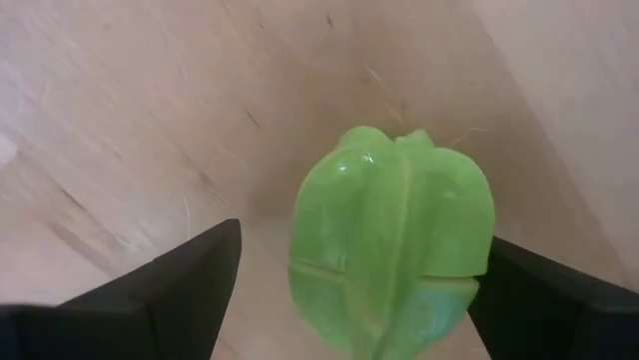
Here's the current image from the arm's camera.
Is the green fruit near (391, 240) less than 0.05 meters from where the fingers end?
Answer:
yes
